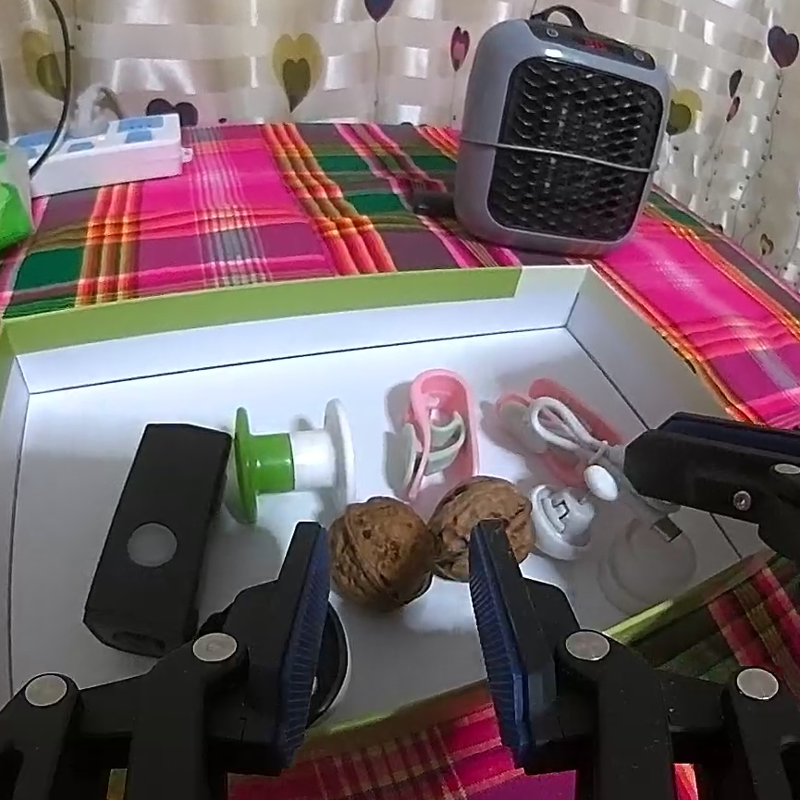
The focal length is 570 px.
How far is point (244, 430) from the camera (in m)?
0.15
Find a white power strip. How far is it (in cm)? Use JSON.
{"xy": [113, 153], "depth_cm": 31.6}
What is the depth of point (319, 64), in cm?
44.0
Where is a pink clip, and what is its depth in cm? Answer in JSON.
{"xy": [436, 430], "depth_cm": 18.3}
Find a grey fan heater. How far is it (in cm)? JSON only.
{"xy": [560, 153], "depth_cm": 27.7}
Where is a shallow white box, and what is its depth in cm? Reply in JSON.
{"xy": [305, 338], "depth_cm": 21.4}
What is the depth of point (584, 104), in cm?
26.2
